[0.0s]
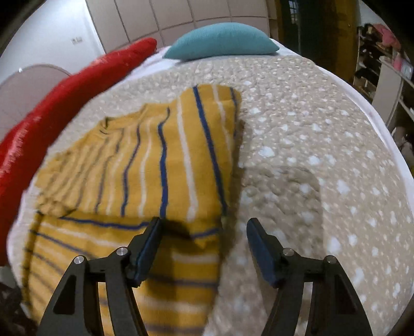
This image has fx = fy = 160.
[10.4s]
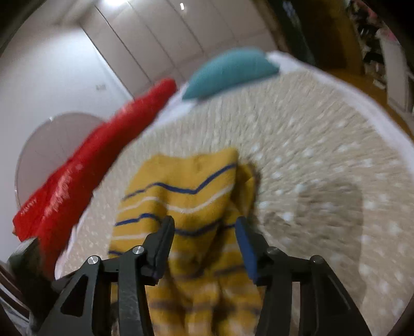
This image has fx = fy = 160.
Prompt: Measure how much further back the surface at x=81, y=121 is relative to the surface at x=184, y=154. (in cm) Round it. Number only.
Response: 94

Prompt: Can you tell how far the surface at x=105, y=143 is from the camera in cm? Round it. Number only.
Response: 59

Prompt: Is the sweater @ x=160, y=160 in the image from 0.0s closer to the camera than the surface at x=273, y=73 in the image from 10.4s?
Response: yes

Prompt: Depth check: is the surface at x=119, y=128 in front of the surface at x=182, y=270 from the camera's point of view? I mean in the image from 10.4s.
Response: no

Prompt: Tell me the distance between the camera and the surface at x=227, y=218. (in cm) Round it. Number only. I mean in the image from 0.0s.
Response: 13

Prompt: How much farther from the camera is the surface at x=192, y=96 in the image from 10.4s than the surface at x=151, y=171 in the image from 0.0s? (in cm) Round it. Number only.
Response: 43

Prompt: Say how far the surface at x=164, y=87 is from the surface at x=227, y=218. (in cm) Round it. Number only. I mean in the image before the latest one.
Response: 35

